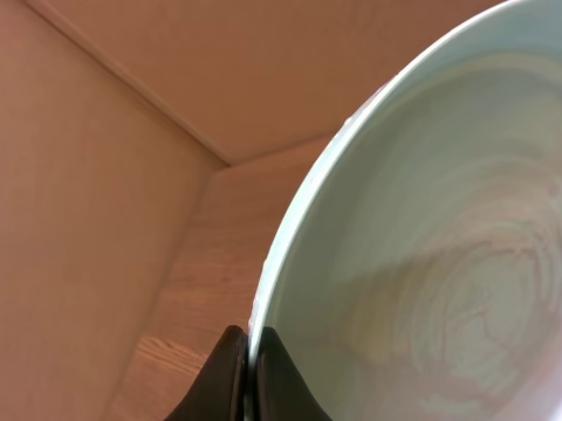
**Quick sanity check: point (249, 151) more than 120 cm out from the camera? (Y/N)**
N

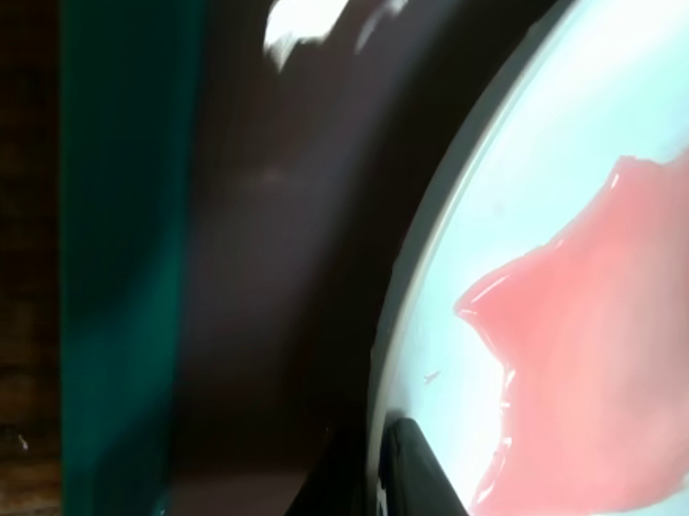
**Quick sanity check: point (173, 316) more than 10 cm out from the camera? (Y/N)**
N

